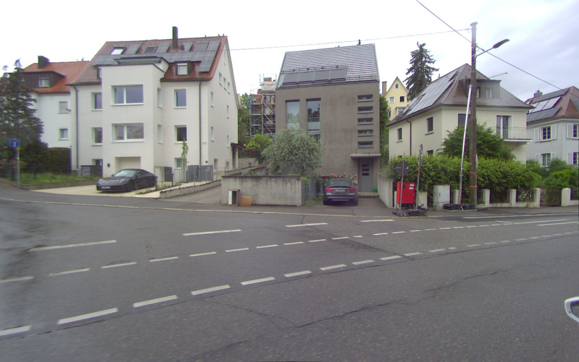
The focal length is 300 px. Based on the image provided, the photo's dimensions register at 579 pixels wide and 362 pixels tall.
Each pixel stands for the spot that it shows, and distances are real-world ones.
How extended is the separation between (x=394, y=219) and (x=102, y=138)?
2460cm

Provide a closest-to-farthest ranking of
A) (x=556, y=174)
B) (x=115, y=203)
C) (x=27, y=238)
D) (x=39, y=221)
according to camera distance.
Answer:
(x=27, y=238) → (x=39, y=221) → (x=115, y=203) → (x=556, y=174)

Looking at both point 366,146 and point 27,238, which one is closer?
point 27,238

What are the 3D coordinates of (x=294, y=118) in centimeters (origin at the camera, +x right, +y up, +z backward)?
(15, 397, -1886)

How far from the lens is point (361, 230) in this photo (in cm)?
815

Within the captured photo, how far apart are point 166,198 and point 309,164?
8.76 metres

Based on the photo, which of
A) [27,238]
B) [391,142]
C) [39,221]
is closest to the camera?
[27,238]

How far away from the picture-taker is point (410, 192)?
14.1 m

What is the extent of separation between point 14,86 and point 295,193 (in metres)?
23.3

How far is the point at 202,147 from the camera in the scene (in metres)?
25.7

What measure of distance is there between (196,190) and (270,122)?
136 ft

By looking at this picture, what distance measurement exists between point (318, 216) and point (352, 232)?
2.79m

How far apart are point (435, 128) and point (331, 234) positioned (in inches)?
943

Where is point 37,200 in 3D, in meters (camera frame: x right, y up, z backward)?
(-11.15, -0.73, -13.02)

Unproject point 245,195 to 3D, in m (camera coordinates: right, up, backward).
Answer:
(-2.40, -0.60, -15.43)

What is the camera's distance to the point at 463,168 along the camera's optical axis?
52.0 feet

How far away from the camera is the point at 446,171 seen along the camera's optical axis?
15558 millimetres

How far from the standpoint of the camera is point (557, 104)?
3470 cm

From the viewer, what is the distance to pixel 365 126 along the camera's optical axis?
21.8 meters

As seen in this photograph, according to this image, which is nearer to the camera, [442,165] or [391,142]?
[442,165]

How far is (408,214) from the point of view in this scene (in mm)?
11874

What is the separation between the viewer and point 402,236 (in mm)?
7527
